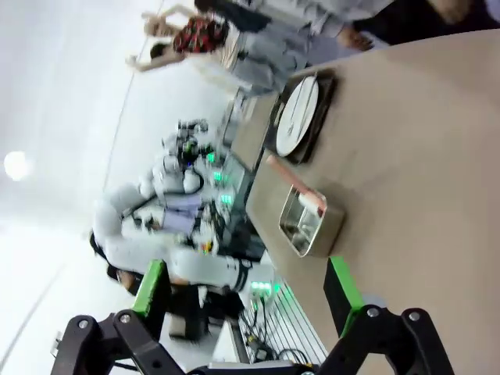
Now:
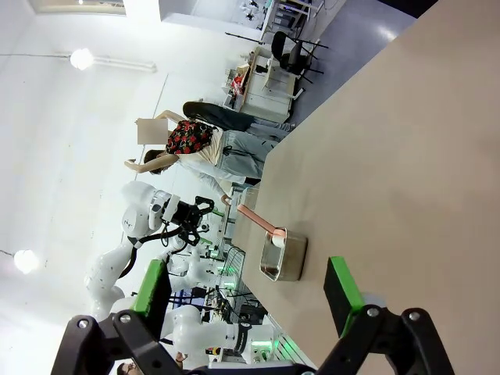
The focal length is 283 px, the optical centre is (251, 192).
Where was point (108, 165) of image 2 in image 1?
[107, 60]
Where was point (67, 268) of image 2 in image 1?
[59, 168]
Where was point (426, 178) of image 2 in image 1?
out of view
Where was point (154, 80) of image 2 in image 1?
out of view
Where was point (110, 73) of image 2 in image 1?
out of view
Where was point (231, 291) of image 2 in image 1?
[227, 207]
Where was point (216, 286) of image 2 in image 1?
[212, 201]
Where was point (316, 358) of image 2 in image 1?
hidden
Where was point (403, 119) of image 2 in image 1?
out of view
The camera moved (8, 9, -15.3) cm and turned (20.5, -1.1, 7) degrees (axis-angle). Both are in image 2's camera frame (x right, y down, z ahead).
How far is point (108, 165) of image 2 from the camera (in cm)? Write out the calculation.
In image 1: (107, 60)
Lens distortion: too large to triangulate
Estimated depth ≈ 397.9 cm
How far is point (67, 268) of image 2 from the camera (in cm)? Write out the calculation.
In image 1: (59, 168)
Lens distortion: too large to triangulate
Estimated depth ≈ 368.4 cm
